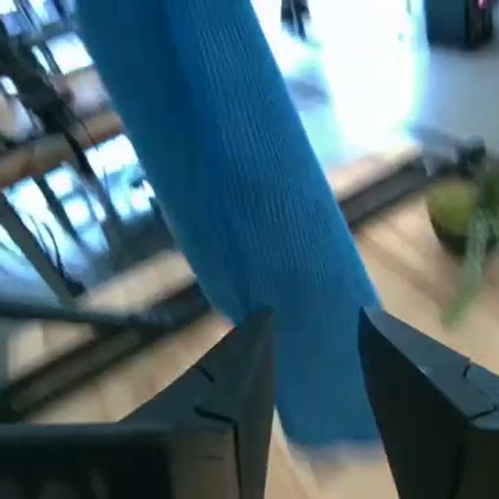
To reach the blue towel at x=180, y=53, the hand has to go left.
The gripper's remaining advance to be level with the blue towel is 0.033 m.
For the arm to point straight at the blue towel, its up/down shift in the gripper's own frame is 0.062 m up.
